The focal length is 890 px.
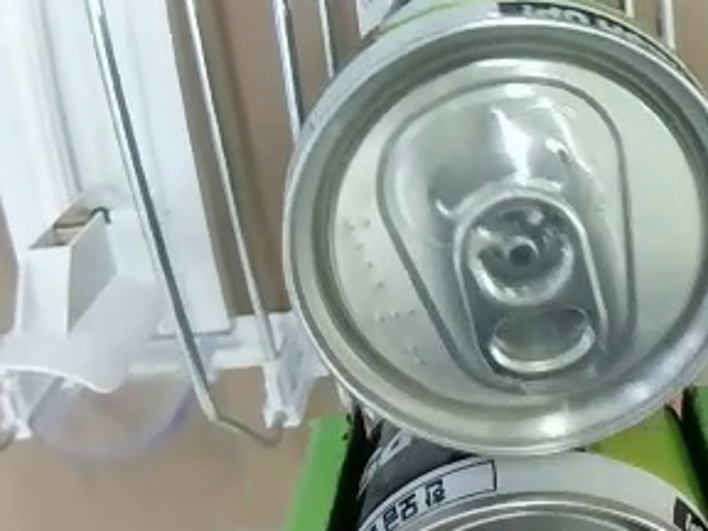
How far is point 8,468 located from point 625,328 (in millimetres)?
282

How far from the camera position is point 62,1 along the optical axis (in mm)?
235

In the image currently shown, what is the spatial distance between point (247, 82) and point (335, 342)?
14.9cm

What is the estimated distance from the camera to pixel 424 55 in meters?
0.094

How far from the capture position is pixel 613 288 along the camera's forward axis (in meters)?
0.100

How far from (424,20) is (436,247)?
25 millimetres

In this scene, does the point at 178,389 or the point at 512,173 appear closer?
the point at 512,173

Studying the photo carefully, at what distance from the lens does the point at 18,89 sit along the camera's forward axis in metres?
0.247

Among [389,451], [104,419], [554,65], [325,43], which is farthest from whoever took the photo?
[104,419]

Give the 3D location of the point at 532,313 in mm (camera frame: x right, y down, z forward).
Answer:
(20, 6, 101)

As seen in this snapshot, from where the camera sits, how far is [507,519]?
10.4cm

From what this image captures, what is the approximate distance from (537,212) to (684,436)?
1.95 inches

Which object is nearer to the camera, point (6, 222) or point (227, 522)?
point (6, 222)

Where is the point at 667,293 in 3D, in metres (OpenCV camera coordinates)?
(0.036, 0.004, 0.099)

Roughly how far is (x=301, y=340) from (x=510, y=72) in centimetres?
18.6

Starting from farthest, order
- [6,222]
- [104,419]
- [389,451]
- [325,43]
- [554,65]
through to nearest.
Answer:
[104,419] > [6,222] > [325,43] > [389,451] > [554,65]

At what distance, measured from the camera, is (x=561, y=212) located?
0.319ft

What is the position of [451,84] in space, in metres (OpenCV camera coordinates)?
(0.010, -0.019, 0.095)

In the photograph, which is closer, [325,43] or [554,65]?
[554,65]

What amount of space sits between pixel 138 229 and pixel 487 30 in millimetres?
181

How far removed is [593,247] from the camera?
9.8 cm

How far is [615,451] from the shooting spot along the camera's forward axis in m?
0.109

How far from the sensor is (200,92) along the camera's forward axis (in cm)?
24.3
